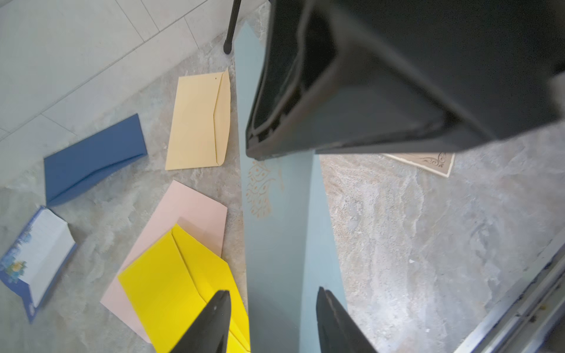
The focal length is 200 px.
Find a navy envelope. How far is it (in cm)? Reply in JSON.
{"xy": [79, 166], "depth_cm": 39.6}
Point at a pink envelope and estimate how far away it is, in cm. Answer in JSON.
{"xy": [185, 207], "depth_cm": 35.1}
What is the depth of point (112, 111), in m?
0.438
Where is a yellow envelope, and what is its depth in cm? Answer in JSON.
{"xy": [201, 113], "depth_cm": 40.9}
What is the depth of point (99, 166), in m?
0.393
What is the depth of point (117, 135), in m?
0.411
